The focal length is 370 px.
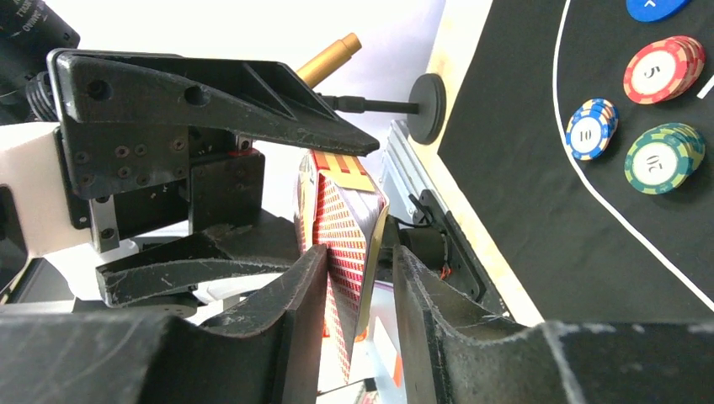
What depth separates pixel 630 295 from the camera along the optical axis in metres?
0.274

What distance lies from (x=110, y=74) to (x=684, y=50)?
1.018ft

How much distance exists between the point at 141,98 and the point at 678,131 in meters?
0.298

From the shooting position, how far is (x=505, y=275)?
411 millimetres

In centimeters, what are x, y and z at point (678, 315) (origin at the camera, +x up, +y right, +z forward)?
(-7.3, 21.2, 24.3)

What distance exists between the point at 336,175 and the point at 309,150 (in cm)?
2.9

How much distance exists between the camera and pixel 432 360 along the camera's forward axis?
0.063 metres

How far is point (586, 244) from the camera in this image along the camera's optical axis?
1.020 ft

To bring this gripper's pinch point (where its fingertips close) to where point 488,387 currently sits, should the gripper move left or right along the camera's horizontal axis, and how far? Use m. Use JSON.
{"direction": "right", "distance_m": 0.018}

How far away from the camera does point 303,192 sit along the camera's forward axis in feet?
0.593

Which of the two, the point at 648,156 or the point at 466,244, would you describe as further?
the point at 466,244

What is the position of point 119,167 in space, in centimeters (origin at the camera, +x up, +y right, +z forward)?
(1.8, -10.9, 16.1)

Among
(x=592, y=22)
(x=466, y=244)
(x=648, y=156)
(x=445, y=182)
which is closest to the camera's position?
(x=648, y=156)

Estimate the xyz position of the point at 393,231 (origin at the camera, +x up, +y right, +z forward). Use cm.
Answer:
(-3.1, 3.8, 47.0)

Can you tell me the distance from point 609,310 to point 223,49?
59.3 cm

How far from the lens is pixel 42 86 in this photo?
0.174m

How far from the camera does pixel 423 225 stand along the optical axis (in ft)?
1.865

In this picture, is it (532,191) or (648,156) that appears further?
(532,191)

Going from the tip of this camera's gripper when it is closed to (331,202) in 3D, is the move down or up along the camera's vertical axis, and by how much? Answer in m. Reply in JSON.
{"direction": "up", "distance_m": 0.028}

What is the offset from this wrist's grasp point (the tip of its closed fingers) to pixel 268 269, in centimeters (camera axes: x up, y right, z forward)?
(-0.7, -4.9, 4.6)

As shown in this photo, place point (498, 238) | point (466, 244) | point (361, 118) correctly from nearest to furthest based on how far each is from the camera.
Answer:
point (498, 238) < point (466, 244) < point (361, 118)

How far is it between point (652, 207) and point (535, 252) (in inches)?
4.85

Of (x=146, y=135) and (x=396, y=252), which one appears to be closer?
(x=396, y=252)

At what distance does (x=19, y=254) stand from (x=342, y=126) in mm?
148

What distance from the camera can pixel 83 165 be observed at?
150 mm

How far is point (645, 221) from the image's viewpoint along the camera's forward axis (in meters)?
0.263

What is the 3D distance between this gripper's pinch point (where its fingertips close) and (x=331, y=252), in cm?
1.4
